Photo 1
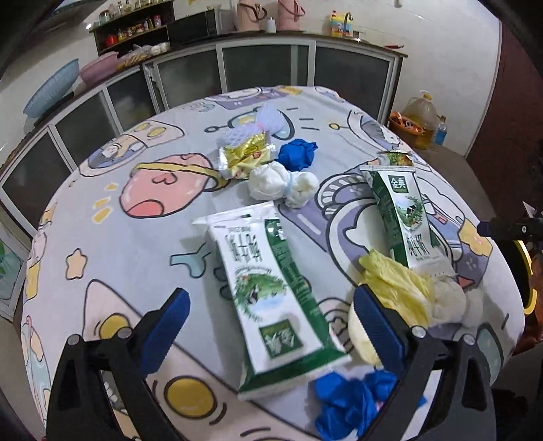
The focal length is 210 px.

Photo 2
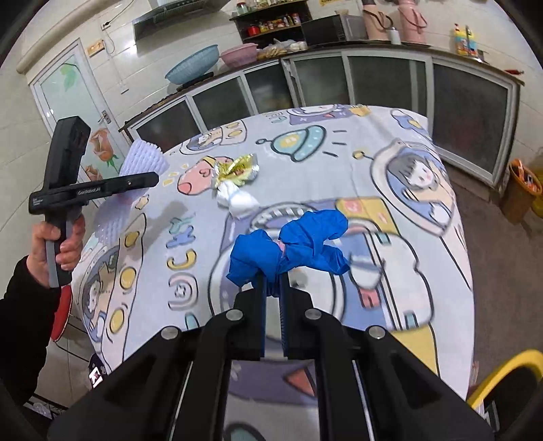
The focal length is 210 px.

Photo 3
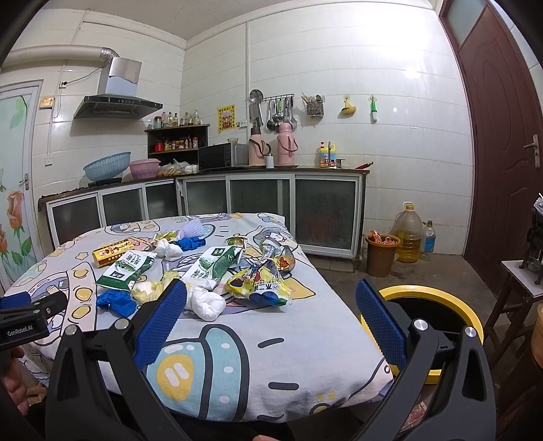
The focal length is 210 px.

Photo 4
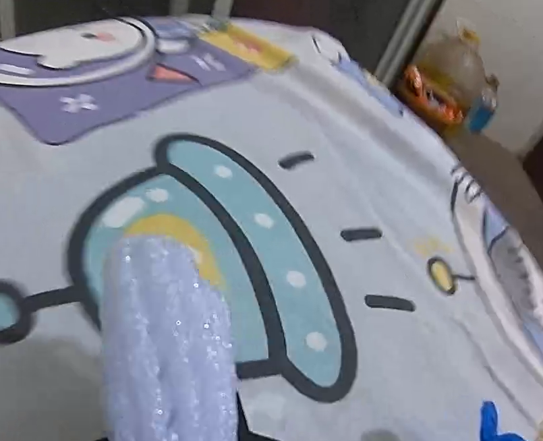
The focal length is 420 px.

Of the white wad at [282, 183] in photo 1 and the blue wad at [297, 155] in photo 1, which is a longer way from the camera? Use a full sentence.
Checking the white wad at [282, 183] in photo 1 against the blue wad at [297, 155] in photo 1, the farther from the camera turns out to be the blue wad.
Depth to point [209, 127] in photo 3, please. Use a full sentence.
Point [209, 127] in photo 3 appears at a camera distance of 2.345 m.
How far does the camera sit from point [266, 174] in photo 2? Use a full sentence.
Point [266, 174] in photo 2 sits 0.384 m from the camera.
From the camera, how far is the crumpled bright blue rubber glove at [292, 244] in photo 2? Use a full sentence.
The camera is separated from the crumpled bright blue rubber glove at [292, 244] in photo 2 by 0.121 m.
